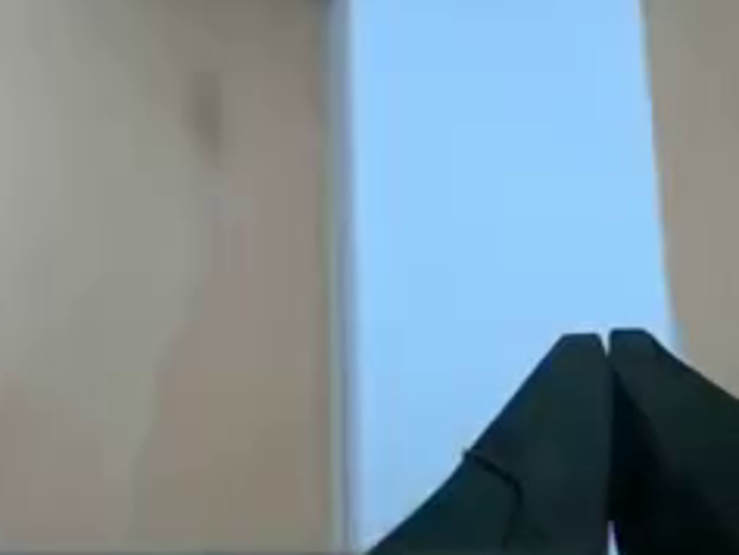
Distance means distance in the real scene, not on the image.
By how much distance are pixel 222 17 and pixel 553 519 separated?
0.559 ft

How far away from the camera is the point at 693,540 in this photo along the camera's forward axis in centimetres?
7.2

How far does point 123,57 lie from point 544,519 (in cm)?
16.9

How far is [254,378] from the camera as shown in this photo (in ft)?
0.66

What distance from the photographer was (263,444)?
0.656 ft

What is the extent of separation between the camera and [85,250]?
0.665ft

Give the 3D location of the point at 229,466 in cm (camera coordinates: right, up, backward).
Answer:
(-2.5, -3.5, -19.8)

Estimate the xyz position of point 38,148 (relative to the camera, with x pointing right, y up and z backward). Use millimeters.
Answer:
(-63, 26, -206)

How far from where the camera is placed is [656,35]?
0.23 m

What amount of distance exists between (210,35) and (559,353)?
0.14m

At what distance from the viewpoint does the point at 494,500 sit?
68mm

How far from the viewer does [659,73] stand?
0.22 meters

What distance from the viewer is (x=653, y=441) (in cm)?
8.0

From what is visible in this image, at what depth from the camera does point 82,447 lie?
0.20m

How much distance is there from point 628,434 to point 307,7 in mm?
155

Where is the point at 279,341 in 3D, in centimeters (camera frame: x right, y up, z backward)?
(-1.7, -1.2, -20.4)
